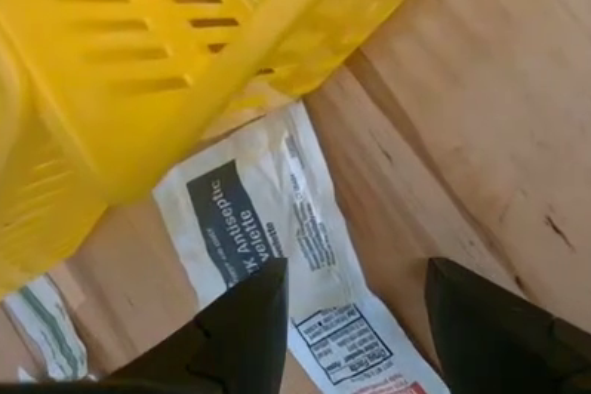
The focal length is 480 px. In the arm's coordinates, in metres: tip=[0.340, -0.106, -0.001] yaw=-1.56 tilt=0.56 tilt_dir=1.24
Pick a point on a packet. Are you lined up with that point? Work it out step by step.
Packet: at (317, 262)
Where the gripper would land: (379, 264)
Error right in the picture ≈ -0.016 m
Error up in the picture ≈ -0.002 m
Picture right, in the arm's axes = (cos(yaw), sin(yaw)) = (cos(-1.56), sin(-1.56)) = (0.011, -1.000)
Picture up, in the arm's axes = (-sin(yaw), cos(yaw)) = (1.000, 0.011)
Move = error right × picture right + error up × picture up = -0.016 × (0.011, -1.000) + (-0.002) × (1.000, 0.011) = (-0.002, 0.016) m
Target = tip + move = (0.340, -0.106) + (-0.002, 0.016) = (0.338, -0.090) m
Distance to move = √((-0.002)² + 0.016²) = 0.016 m
Lined up (within 0.02 m)? 0.016 < 0.02, so yes
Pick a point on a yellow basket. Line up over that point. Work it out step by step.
Yellow basket: at (104, 61)
Where the gripper would land: (379, 264)
Error right in the picture ≈ -0.033 m
Error up in the picture ≈ 0.044 m
Picture right, in the arm's axes = (cos(yaw), sin(yaw)) = (cos(-1.56), sin(-1.56)) = (0.011, -1.000)
Picture up, in the arm's axes = (-sin(yaw), cos(yaw)) = (1.000, 0.011)
Move = error right × picture right + error up × picture up = -0.033 × (0.011, -1.000) + 0.044 × (1.000, 0.011) = (0.044, 0.033) m
Target = tip + move = (0.340, -0.106) + (0.044, 0.033) = (0.384, -0.073) m
Distance to move = √(0.044² + 0.033²) = 0.055 m
Already lined up (within 0.02 m)? 0.055 ≥ 0.02, so no
